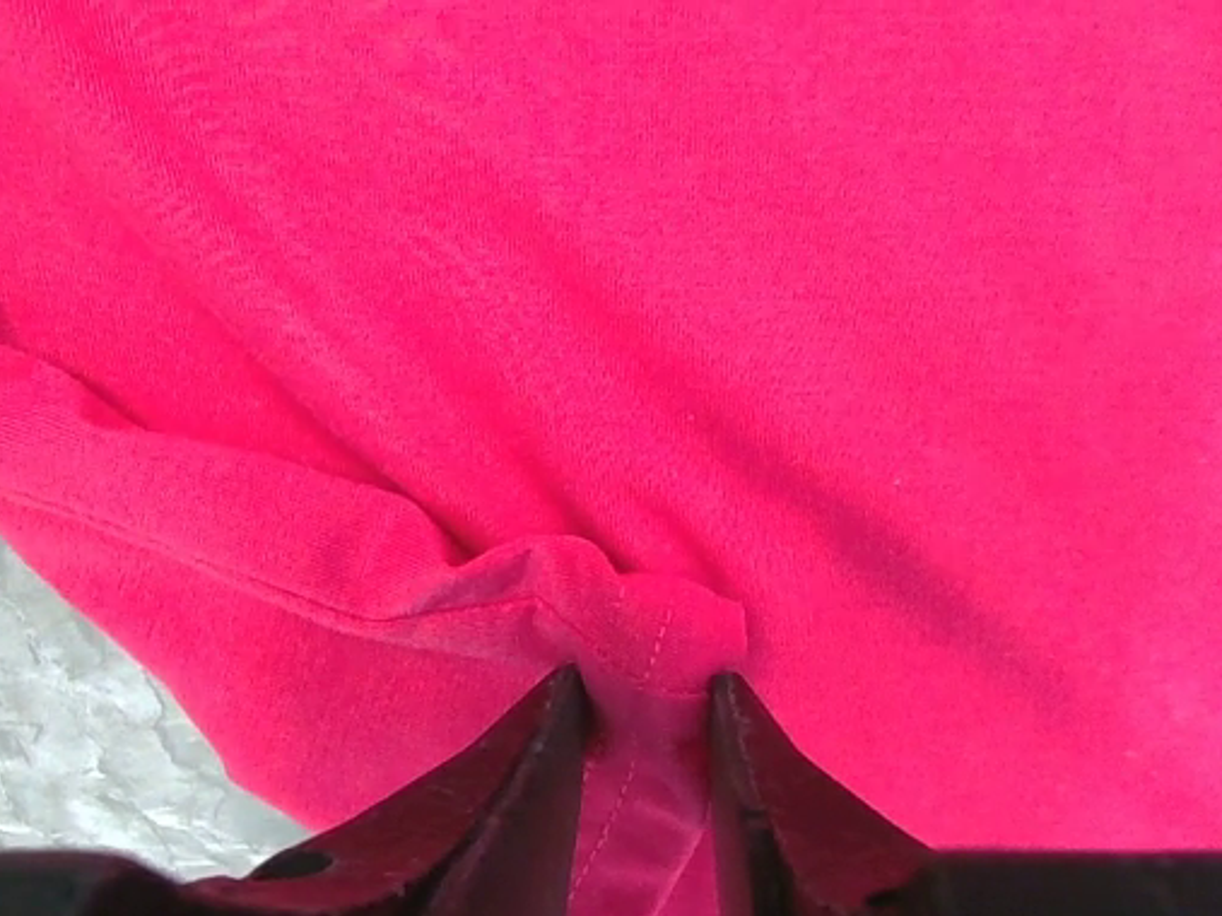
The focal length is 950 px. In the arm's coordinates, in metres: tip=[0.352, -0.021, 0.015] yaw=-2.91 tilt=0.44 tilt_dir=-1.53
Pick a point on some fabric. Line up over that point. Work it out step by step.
Fabric: at (938, 367)
Where the gripper would land: (643, 691)
Offset right in the picture: about 0.041 m
Offset up in the picture: about 0.050 m
Picture right, in the arm's axes = (cos(yaw), sin(yaw)) = (cos(-2.91), sin(-2.91)) = (-0.973, -0.230)
Picture up, in the arm's axes = (-sin(yaw), cos(yaw)) = (0.230, -0.973)
Move = offset right * picture right + offset up * picture up = 0.041 * (-0.973, -0.230) + 0.050 * (0.230, -0.973) = (-0.028, -0.058) m
Target = tip + move = (0.352, -0.021) + (-0.028, -0.058) = (0.324, -0.079) m
Length of the move = sqrt((-0.028)^2 + (-0.058)^2) = 0.064 m
Lined up before the move (within 0.02 m)? 0.064 >= 0.02, so no
